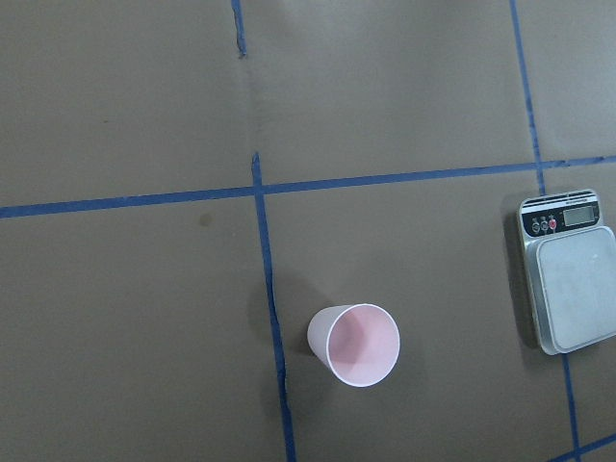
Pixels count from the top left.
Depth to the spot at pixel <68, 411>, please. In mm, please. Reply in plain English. It's about 405mm away.
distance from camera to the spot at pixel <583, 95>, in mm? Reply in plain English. 653mm.
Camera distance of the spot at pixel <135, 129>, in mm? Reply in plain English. About 442mm.
